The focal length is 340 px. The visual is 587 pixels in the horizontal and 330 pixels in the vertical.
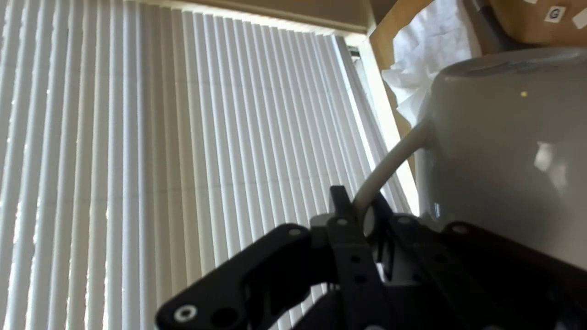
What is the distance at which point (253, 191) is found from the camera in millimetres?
611

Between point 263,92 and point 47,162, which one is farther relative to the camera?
point 263,92

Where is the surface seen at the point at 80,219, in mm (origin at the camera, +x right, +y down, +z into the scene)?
(-319, 77, 497)

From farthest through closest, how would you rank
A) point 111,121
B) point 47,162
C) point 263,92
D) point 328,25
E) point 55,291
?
1. point 328,25
2. point 263,92
3. point 111,121
4. point 47,162
5. point 55,291

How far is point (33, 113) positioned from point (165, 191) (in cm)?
23.3

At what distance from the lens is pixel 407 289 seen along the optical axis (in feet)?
0.312

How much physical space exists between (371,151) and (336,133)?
0.284 ft

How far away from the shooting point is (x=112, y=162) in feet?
1.781

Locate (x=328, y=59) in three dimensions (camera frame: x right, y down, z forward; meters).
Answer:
(0.077, -0.262, 0.812)

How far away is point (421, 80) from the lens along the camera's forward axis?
60.8 centimetres

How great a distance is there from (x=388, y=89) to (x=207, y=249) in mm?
487

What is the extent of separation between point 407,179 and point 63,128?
631mm

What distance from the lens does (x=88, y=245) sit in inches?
19.25

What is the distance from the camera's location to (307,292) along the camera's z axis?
0.124 m

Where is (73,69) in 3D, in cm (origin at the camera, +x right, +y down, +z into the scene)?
(-38.1, -16.8, 57.6)

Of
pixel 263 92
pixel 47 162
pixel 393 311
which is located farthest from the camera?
pixel 263 92

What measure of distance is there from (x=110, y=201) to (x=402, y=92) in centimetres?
54.1

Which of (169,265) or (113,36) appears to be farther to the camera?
(113,36)

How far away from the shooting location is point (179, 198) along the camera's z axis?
56.0 cm

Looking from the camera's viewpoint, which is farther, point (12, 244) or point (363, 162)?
point (363, 162)

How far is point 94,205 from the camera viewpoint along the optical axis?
51.0 centimetres

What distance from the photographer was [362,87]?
80.2 centimetres

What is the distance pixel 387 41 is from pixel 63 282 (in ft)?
2.360
